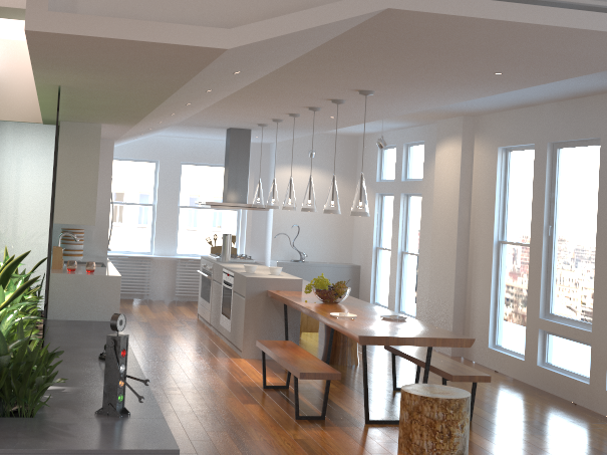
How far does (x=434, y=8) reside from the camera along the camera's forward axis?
413 cm

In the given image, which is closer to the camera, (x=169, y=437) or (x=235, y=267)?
(x=169, y=437)

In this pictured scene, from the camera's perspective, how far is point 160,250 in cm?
1372

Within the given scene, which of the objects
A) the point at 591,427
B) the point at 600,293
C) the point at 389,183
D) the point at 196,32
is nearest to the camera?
the point at 196,32

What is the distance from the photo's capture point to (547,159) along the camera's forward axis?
8676 mm

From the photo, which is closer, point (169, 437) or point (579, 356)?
point (169, 437)

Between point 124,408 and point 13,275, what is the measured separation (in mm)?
2715

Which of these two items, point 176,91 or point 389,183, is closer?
point 176,91

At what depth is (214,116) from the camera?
9786mm

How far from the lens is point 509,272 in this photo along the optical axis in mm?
9448

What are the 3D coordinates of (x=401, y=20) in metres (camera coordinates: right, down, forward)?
(0.48, -1.01, 4.33)

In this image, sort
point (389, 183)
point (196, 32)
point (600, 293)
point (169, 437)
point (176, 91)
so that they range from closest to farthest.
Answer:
1. point (196, 32)
2. point (169, 437)
3. point (176, 91)
4. point (600, 293)
5. point (389, 183)

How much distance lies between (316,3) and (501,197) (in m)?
5.92

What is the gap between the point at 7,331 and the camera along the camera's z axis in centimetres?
542

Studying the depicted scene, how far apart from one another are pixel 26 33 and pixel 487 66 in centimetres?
299

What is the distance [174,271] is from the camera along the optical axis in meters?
13.8

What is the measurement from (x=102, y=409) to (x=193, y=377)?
309 cm

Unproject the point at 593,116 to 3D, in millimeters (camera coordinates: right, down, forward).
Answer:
(2542, -985, 7960)

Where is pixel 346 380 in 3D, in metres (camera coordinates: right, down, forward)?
(0.39, 1.41, 8.40)

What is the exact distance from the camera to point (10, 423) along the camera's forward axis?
4639mm

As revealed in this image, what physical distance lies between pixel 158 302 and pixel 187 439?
24.7ft

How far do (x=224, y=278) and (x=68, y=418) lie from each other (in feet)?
17.9

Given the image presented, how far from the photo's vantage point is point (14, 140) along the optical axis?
886cm
